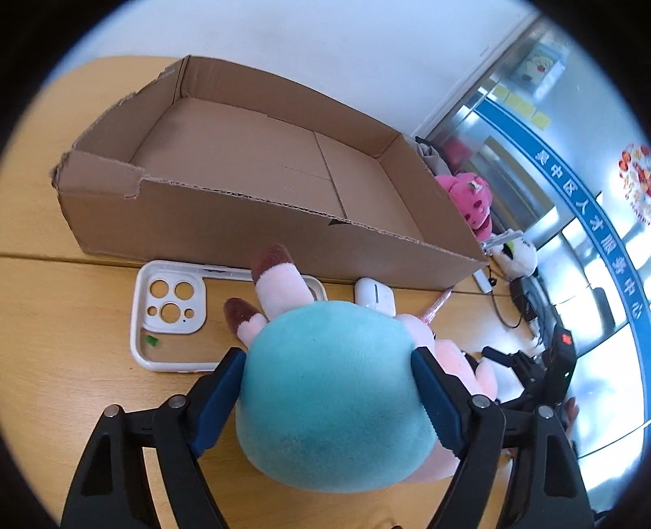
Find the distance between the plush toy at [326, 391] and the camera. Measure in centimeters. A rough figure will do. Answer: 9
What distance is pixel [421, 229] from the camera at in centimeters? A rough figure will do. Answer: 39
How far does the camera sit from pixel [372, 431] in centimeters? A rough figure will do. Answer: 8
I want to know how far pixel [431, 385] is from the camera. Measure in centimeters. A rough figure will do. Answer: 8
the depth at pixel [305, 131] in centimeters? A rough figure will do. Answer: 38
